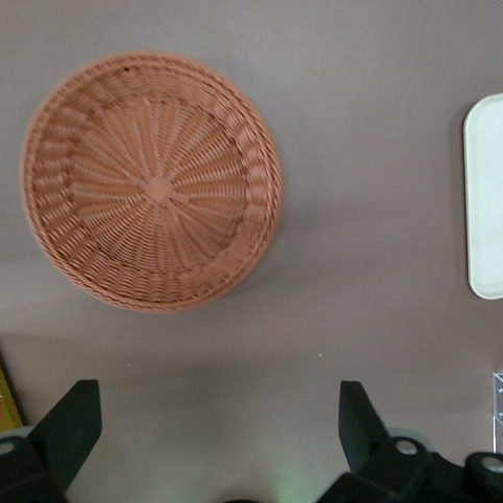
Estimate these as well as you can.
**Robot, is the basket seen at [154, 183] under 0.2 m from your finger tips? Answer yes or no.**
No

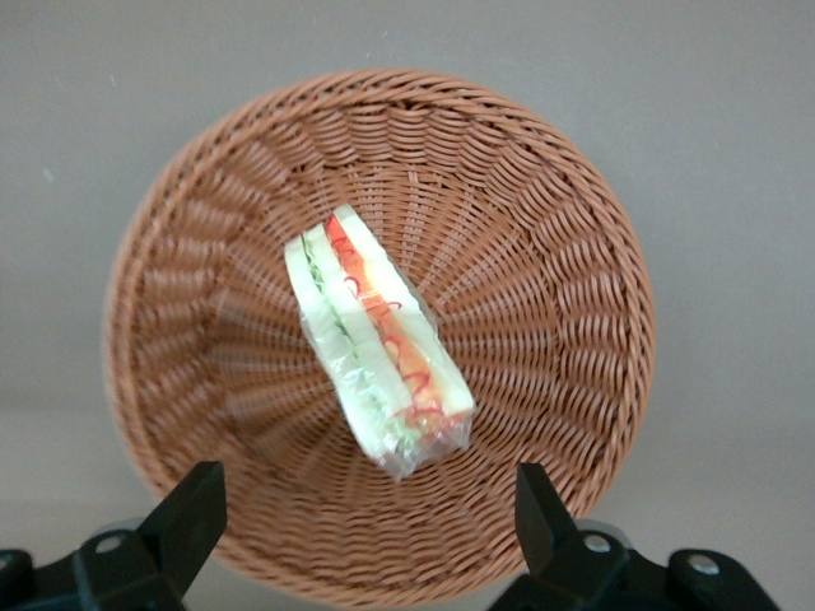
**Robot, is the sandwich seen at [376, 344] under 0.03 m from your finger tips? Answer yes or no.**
No

